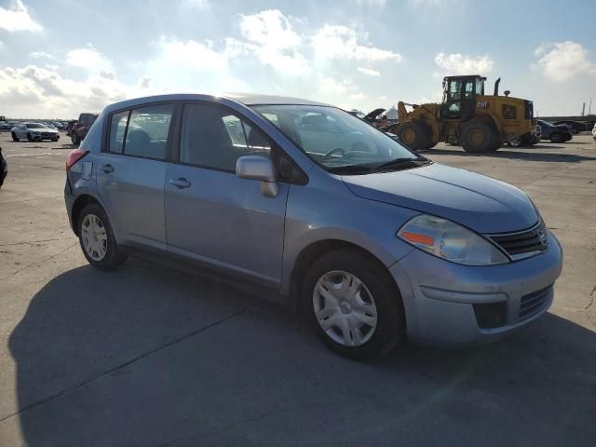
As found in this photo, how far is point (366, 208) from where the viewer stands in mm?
2861

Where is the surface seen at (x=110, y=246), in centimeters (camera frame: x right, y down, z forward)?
(-177, 22, 461)

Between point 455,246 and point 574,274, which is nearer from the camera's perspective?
point 455,246

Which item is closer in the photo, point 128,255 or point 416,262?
point 416,262

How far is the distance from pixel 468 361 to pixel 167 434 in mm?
1858

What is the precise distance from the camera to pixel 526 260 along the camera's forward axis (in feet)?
9.30

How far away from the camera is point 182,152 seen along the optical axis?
3.88 meters

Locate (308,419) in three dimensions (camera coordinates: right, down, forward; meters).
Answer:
(0.05, 1.00, 2.50)

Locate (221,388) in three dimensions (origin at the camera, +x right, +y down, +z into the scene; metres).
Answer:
(-0.44, 0.94, 2.78)

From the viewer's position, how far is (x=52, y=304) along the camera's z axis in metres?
3.96

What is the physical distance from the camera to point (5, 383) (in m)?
2.83

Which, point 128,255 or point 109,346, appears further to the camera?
point 128,255

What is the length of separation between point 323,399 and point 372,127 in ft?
8.38

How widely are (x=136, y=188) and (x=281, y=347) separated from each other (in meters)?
1.92

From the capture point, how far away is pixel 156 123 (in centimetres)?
416

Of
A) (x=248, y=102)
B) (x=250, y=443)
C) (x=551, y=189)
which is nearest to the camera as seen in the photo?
(x=250, y=443)

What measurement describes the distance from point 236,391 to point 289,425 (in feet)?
1.40

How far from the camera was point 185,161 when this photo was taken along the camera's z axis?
3840 mm

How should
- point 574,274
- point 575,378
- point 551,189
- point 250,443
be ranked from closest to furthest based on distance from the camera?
point 250,443, point 575,378, point 574,274, point 551,189

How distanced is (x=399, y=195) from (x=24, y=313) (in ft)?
9.89

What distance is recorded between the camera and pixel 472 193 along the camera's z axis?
120 inches

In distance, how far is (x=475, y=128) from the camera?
2000 cm

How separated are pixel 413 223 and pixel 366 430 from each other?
3.68 feet
